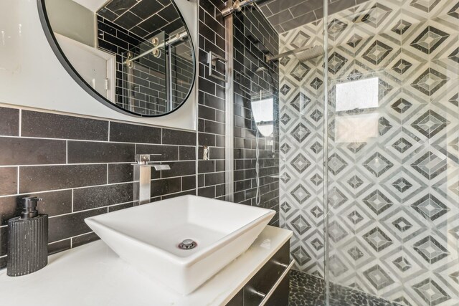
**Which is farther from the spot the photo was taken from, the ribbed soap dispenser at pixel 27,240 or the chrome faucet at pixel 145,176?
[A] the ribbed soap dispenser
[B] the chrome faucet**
B

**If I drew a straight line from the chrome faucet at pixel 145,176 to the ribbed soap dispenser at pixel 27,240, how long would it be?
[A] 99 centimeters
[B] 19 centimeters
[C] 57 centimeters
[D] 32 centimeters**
D

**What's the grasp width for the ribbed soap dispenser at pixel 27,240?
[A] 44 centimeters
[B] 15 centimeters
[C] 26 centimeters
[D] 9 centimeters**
D

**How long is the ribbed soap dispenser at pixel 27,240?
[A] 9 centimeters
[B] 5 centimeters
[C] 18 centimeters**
C

